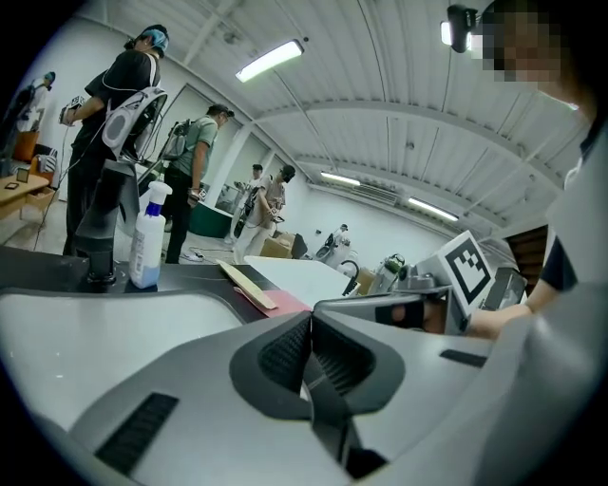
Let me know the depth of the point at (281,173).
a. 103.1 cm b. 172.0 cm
b.
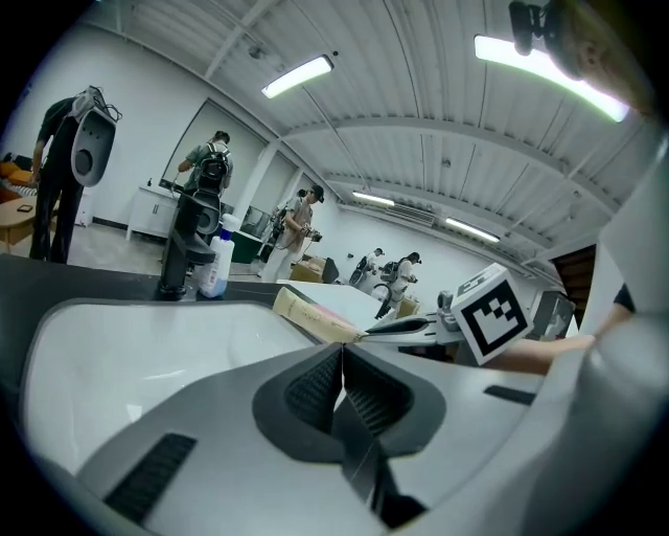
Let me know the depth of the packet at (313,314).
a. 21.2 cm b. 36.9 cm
a.
